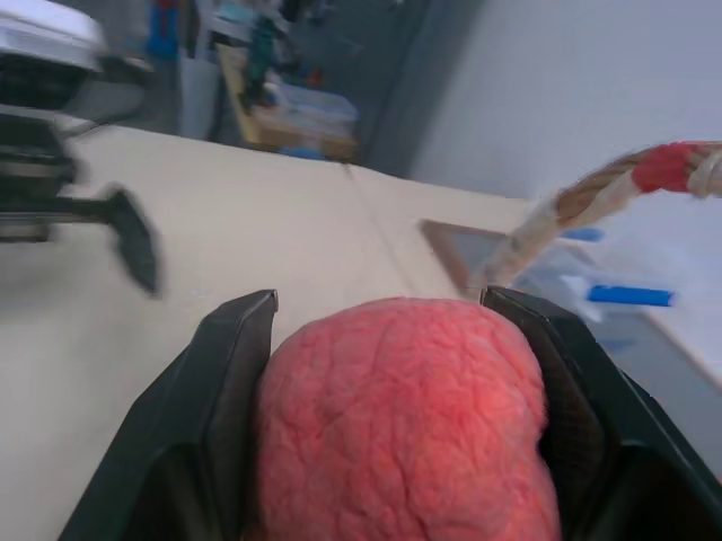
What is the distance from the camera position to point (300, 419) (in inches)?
2.47

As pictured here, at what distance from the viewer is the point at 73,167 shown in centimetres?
20.5

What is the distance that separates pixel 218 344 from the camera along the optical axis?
0.067 meters

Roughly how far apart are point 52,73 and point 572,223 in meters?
0.204

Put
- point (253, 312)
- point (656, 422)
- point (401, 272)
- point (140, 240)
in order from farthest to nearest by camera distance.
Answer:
point (401, 272)
point (140, 240)
point (253, 312)
point (656, 422)

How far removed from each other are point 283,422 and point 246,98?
1.078 meters

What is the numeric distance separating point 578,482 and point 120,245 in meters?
0.237

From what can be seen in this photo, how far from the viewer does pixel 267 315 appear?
0.287 ft

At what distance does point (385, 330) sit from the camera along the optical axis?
0.227 feet

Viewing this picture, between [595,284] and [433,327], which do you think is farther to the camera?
[595,284]

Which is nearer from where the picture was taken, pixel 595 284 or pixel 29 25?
pixel 29 25

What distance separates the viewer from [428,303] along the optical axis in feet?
0.248

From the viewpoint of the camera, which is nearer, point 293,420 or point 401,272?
point 293,420

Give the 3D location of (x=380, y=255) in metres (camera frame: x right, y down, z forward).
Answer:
(0.030, -0.018, 0.529)

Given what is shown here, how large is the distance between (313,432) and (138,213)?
0.708 ft

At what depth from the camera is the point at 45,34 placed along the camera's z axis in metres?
0.154

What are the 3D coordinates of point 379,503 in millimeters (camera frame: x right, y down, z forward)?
(3, 29, 54)

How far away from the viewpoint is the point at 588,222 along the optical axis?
0.169 meters

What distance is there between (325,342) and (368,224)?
20.22 inches

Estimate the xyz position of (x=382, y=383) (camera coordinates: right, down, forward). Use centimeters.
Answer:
(0.4, 1.6, 6.1)

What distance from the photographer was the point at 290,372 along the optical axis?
6.9cm

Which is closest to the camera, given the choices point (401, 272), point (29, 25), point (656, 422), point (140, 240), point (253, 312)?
point (656, 422)
